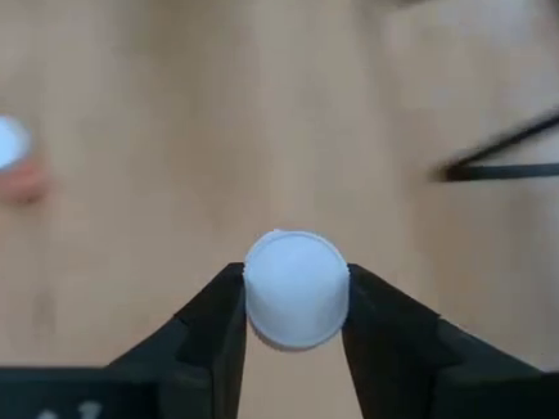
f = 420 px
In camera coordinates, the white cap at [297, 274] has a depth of 9.5 cm.
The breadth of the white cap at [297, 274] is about 2.4 cm.
